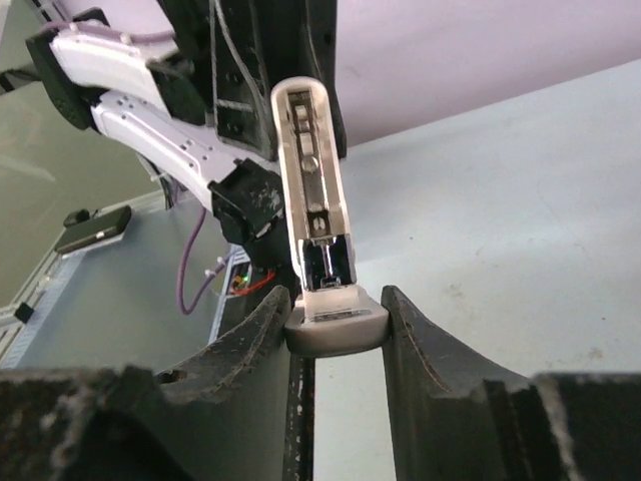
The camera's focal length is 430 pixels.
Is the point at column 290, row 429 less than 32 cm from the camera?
No
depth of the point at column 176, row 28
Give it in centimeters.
Approx. 35.9 cm
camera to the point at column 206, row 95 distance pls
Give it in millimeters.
Approx. 378 mm
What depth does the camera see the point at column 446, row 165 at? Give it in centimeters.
Approx. 65.2 cm
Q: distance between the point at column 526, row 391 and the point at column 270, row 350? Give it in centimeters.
Approx. 6.8 cm
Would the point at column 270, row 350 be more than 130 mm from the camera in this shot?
No
